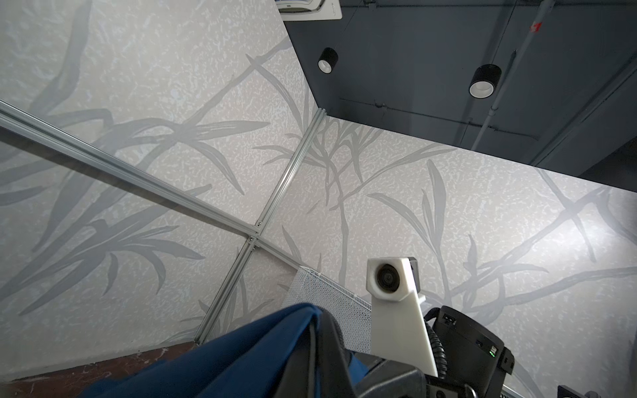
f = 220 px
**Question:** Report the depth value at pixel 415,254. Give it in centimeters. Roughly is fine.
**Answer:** 69 centimeters

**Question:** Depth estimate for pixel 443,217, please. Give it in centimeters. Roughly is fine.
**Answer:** 70 centimeters

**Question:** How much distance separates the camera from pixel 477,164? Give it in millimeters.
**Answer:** 717 millimeters

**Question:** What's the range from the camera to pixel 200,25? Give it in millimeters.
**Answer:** 490 millimeters

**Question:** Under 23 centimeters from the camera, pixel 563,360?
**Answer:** no

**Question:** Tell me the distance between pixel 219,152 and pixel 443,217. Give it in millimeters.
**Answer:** 700 millimeters

